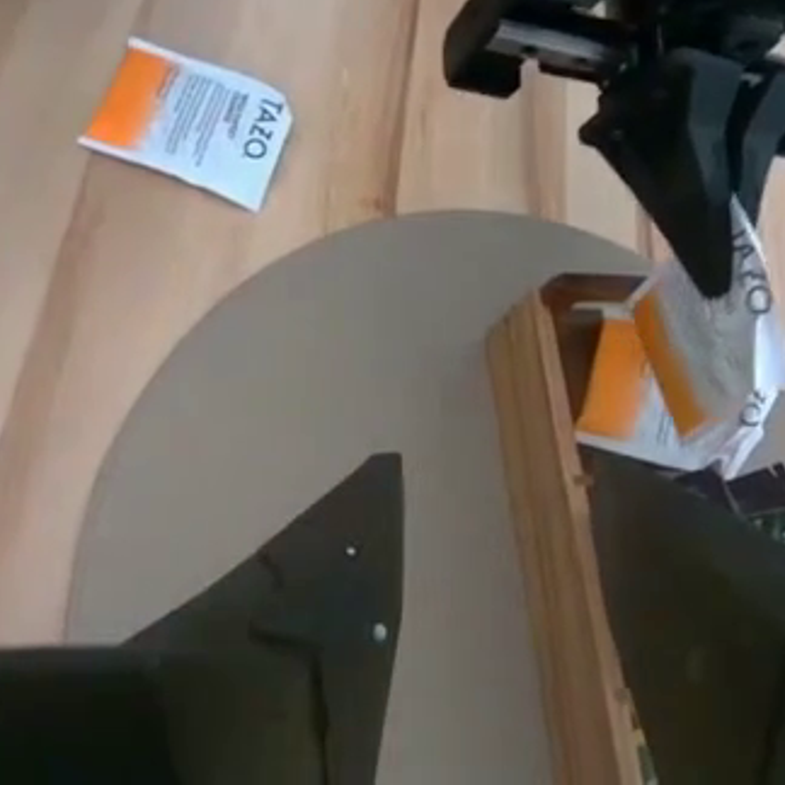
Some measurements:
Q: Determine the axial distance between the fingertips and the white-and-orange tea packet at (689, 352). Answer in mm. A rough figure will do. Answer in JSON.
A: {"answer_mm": 172}
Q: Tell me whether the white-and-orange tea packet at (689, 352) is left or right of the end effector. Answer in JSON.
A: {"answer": "right"}
